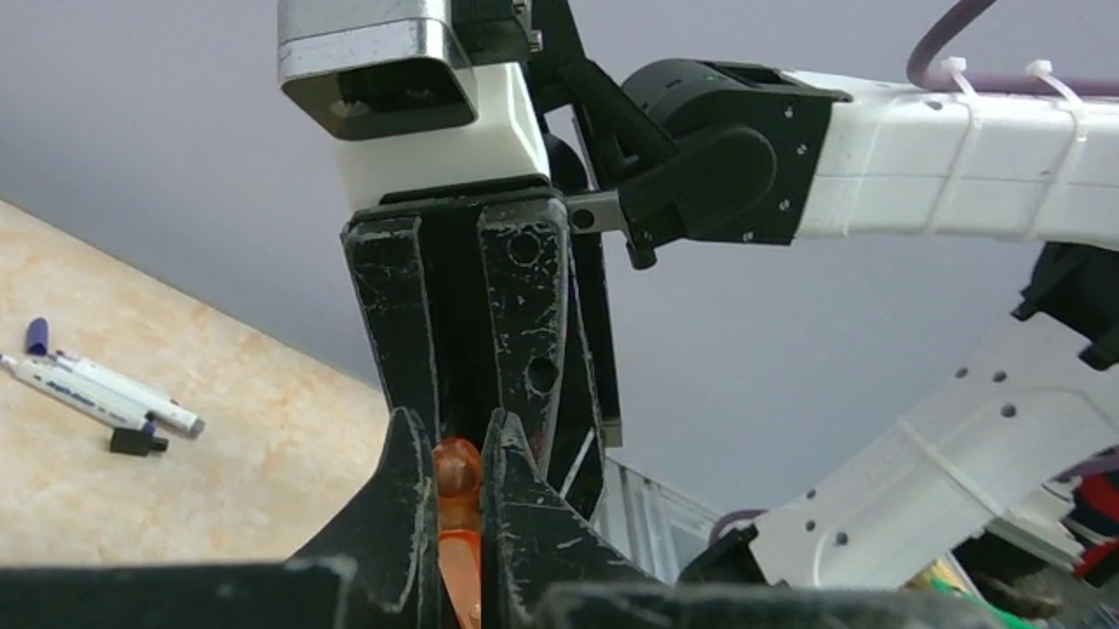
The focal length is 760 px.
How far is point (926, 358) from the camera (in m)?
0.702
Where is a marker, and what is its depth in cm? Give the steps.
Position in the image: (128, 387)
Edges: (58, 351), (202, 429)
Span in the image = √((202 − 58)² + (429 − 351)²) = 164 px
True span ≈ 11.2 cm
Depth = focal length × true span / span in the image = 760 × 11.2 / 164 = 51.9 cm
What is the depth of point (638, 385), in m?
0.745
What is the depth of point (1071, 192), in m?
0.295
